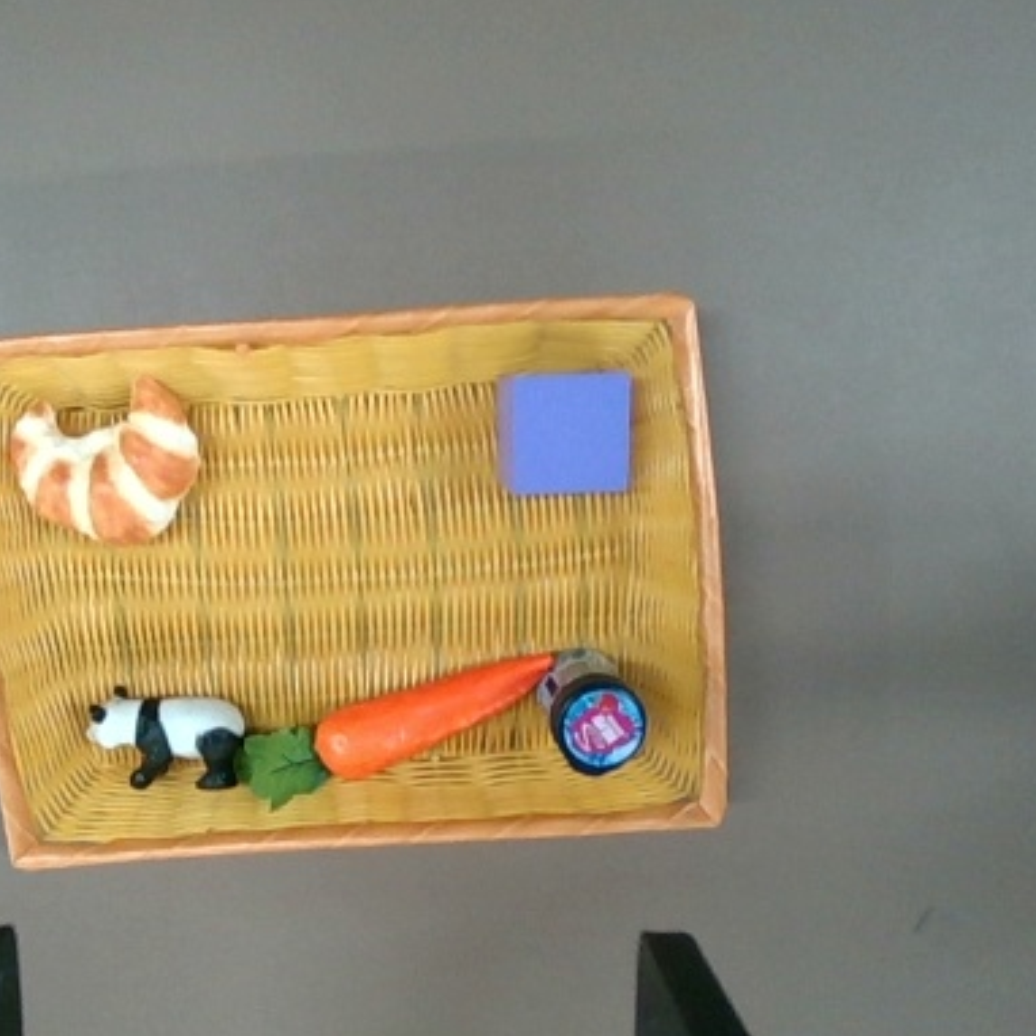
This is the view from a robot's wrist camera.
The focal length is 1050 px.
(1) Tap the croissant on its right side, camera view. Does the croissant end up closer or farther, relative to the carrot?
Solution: farther
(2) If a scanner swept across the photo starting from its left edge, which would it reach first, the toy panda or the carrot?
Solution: the toy panda
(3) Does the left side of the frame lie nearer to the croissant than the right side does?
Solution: yes
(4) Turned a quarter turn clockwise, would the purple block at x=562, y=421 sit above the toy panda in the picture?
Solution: no
